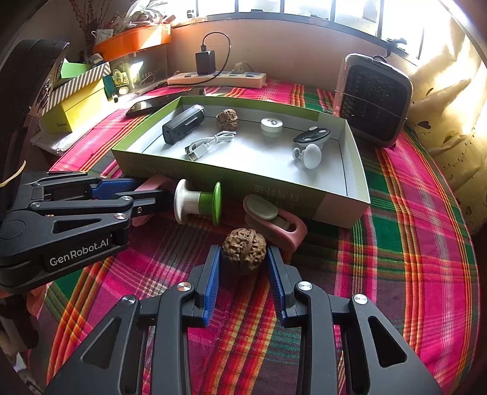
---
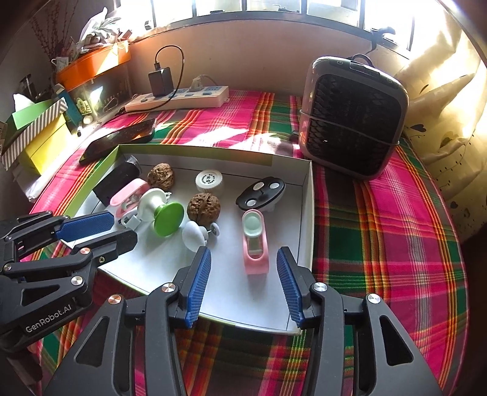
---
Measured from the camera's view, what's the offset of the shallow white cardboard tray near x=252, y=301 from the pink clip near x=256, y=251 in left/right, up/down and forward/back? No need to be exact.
0 cm to the left, 4 cm down, 1 cm back

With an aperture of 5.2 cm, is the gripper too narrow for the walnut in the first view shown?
no

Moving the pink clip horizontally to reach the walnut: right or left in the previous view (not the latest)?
right

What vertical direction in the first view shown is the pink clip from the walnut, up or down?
up

